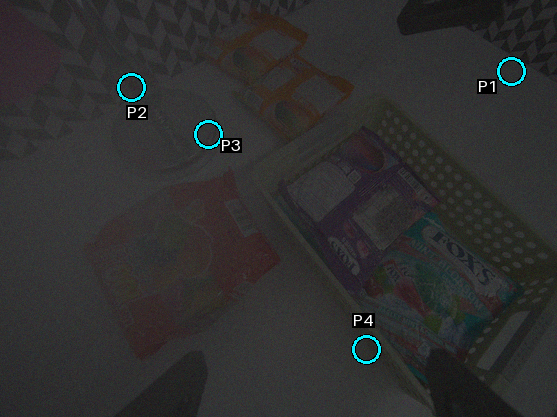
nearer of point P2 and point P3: Point P2
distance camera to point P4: 25.4 centimeters
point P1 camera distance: 44.6 centimeters
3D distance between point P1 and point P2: 67.2 centimeters
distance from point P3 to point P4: 34.0 centimeters
